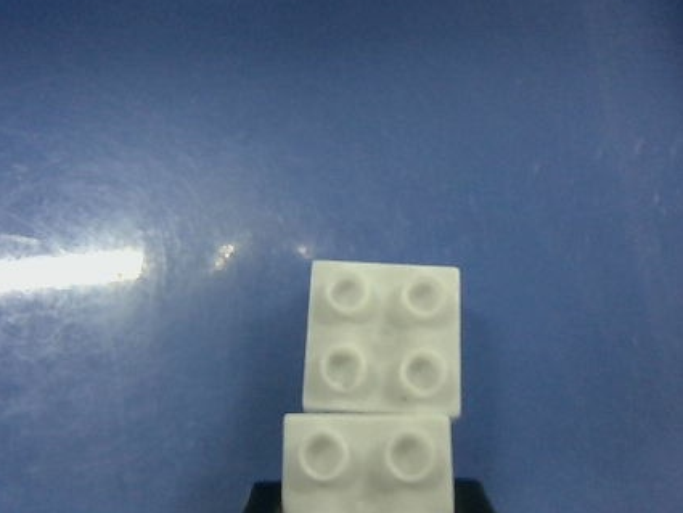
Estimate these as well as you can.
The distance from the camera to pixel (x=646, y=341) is 173 mm.
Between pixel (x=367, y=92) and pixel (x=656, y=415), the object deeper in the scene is pixel (x=367, y=92).
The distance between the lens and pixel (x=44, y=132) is 195 mm.
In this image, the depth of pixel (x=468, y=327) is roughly 175 mm.
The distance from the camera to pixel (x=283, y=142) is 193 mm.
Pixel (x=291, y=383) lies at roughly 171 mm from the camera.
